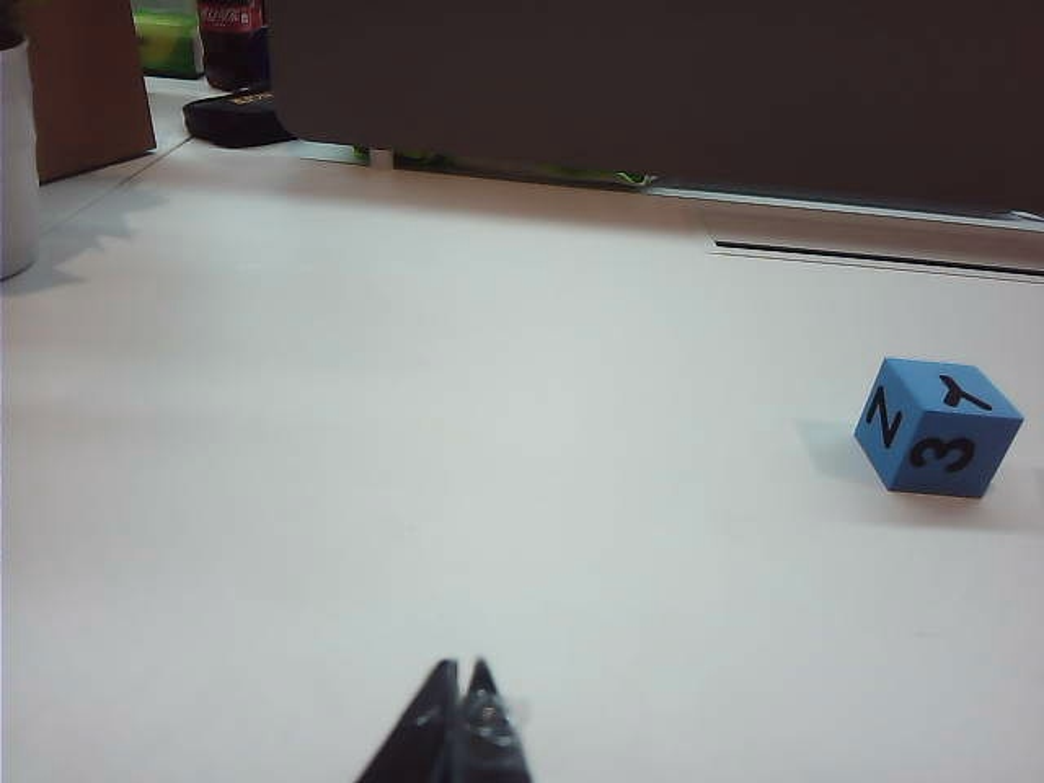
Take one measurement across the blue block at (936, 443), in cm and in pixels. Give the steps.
Physical size ≈ 6.7 cm
Opposite edges: (932, 494), (944, 364)
Size in pixels = √((944 − 932)² + (494 − 364)²) = 131 px
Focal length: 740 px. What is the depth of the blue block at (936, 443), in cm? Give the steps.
Distance = focal length × physical size / size in pixels = 740 × 6.7 / 131 = 37.8 cm
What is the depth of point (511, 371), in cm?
43.8
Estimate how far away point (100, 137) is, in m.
0.641
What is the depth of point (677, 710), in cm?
25.8
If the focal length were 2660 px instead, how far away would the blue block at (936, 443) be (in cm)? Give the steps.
Distance = focal length × physical size / size in pixels = 2660 × 6.7 / 131 = 136.0 cm
